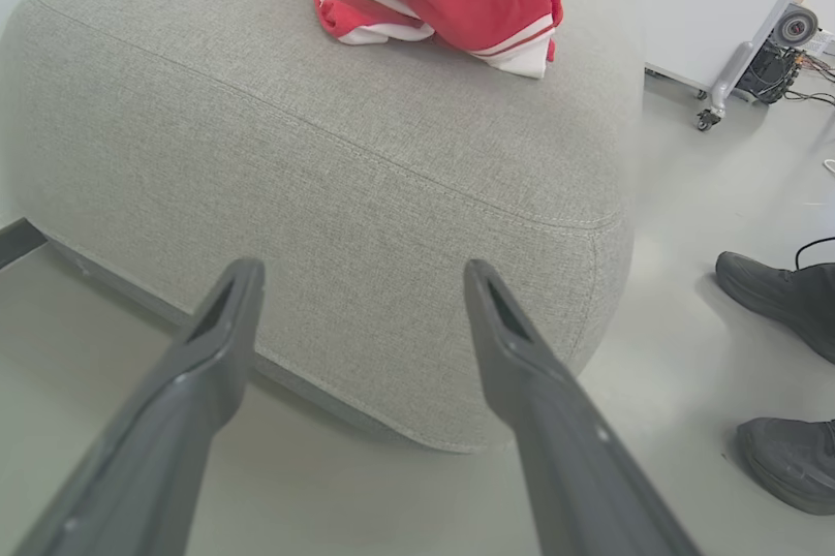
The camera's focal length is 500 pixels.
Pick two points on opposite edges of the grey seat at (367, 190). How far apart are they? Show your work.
Real size ≈ 54.8 cm
Opposite edges: (4, 170), (635, 206)
Size in pixels = √((635 - 4)² + (206 - 170)²) = 632 px
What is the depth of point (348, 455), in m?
0.520
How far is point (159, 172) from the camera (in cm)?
38.6
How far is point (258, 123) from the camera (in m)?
0.353
